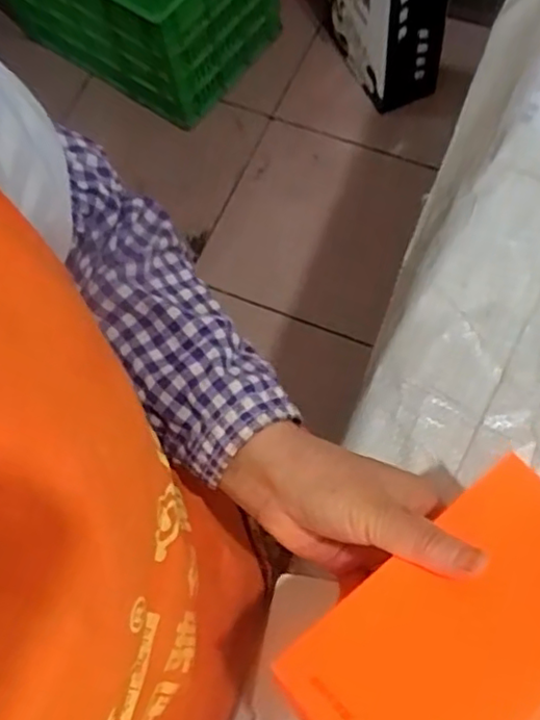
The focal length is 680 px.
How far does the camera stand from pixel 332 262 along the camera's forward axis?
1495 mm

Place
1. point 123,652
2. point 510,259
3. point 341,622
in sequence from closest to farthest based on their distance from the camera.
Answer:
point 123,652, point 341,622, point 510,259

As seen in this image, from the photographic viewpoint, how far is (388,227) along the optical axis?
143.1 centimetres

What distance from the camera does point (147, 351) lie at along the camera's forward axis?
0.377 meters

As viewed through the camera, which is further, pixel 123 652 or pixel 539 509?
pixel 539 509

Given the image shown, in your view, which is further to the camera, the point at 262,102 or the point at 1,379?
the point at 262,102

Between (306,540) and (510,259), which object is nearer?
(306,540)

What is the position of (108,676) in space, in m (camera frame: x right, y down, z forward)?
(-0.065, 0.128, 0.262)

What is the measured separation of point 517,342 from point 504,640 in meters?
0.266

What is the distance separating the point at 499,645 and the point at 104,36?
51.37 inches

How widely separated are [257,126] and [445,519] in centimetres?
123.4

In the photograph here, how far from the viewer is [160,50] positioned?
125.9 cm

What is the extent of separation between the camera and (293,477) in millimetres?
331

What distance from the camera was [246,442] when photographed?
34.5 centimetres

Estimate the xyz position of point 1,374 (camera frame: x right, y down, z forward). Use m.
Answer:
(-0.085, 0.006, 0.223)

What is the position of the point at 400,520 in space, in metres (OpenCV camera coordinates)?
(0.063, 0.078, 0.315)

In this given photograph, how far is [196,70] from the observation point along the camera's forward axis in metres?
1.353

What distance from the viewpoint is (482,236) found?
526mm

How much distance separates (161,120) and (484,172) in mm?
978

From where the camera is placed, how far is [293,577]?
433mm

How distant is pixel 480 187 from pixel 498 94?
10.9 centimetres

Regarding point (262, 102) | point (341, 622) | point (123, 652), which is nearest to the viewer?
point (123, 652)

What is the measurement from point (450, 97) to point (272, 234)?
0.445 metres
